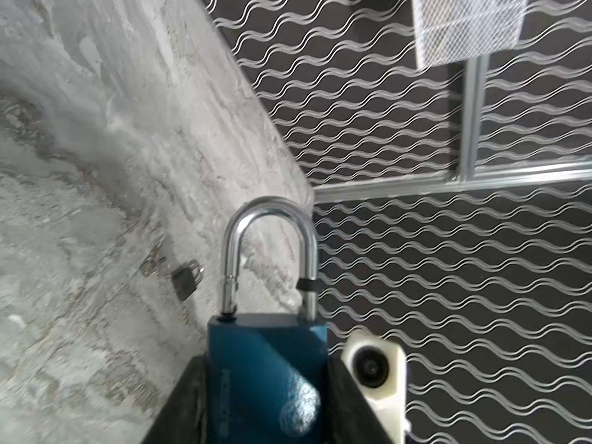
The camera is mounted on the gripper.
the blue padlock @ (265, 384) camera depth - 3.3 in
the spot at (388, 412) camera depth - 6.7 in
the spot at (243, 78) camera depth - 21.5 in
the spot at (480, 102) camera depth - 21.9 in
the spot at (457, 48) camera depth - 15.1 in
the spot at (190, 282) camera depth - 15.1 in
